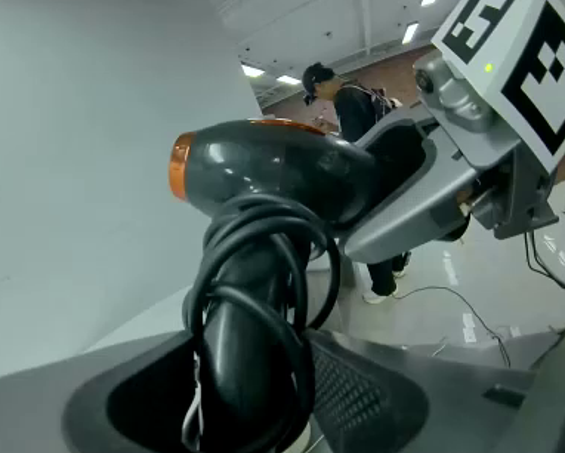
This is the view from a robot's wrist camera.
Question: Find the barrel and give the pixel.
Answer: column 283, row 168

